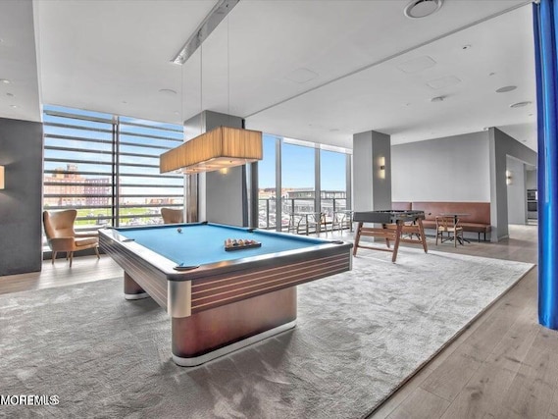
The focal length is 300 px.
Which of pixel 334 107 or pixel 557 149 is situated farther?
pixel 334 107

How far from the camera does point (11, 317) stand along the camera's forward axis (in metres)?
2.89

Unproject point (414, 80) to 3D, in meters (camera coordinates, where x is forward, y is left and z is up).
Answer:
(4.63, -2.09, 1.99)

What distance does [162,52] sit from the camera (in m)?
3.56

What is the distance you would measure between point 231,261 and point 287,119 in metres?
5.49

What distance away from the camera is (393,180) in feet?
33.7

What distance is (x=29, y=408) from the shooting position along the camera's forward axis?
1.65 metres

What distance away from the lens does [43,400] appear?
171cm

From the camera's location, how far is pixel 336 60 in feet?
12.7

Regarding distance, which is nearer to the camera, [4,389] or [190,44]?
[4,389]

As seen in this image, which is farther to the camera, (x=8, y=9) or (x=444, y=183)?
(x=444, y=183)

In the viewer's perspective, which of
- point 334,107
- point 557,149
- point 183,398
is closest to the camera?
point 183,398

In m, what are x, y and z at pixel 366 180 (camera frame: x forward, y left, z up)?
(8.08, -2.36, 0.80)

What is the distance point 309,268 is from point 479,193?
826 cm

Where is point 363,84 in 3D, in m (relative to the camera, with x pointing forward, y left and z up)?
(4.78, -1.35, 1.99)

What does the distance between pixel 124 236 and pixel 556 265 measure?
13.5ft

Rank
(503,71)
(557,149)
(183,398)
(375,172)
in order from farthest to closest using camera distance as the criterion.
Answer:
(375,172) → (503,71) → (557,149) → (183,398)

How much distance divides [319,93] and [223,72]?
1792mm

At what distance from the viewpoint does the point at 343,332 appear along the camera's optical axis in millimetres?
2595

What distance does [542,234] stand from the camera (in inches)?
107

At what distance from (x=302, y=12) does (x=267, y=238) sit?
224 centimetres

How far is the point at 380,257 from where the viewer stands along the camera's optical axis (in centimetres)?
578

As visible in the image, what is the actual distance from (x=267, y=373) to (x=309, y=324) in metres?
0.85
